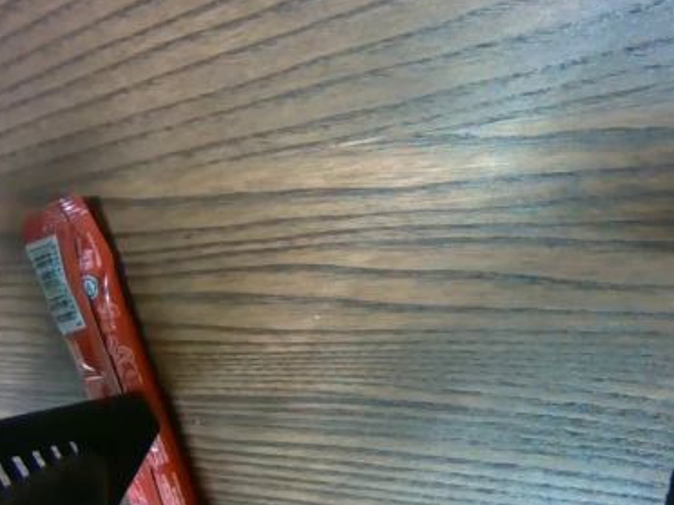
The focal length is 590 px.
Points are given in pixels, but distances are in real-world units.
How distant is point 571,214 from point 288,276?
0.265 ft

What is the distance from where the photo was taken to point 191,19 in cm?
17.2

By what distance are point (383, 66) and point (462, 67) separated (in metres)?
0.021

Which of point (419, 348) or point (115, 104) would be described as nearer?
point (419, 348)

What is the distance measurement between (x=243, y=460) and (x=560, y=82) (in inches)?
5.87

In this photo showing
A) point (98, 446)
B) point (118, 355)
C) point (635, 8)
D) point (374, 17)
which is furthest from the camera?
point (118, 355)

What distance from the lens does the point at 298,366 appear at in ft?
0.586

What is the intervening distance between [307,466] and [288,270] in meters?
0.063

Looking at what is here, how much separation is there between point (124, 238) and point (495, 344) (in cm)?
12.3

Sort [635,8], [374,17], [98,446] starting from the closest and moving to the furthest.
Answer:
[635,8], [374,17], [98,446]

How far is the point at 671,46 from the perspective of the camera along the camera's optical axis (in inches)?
4.84

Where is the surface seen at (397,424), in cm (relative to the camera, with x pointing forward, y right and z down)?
(16.8, 1.8, 5.0)

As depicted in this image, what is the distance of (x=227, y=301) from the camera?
0.608 feet

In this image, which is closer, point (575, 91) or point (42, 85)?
point (575, 91)

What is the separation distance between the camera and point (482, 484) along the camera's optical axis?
160mm

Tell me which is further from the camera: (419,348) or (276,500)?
(276,500)

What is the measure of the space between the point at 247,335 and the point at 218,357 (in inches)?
0.56

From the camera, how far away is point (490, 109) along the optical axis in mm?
142

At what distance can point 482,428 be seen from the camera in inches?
6.18

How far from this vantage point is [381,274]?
0.162 m

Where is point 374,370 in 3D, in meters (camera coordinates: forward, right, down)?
(0.168, 0.011, 0.034)

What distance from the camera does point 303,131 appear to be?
6.45 inches

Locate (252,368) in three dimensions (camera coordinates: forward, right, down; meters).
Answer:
(0.186, -0.026, 0.036)
